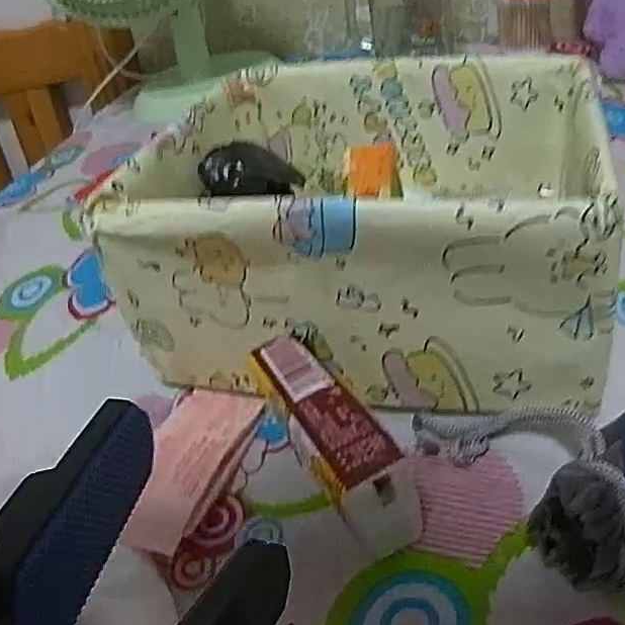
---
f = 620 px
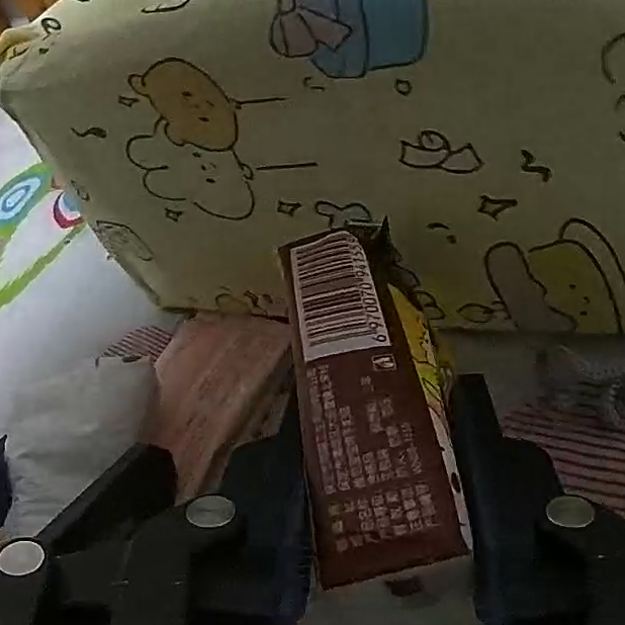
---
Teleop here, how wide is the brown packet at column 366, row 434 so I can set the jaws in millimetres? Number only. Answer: 19
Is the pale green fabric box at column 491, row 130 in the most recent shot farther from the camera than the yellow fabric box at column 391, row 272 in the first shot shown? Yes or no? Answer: no
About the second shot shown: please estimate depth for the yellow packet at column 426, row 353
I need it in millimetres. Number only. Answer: 106
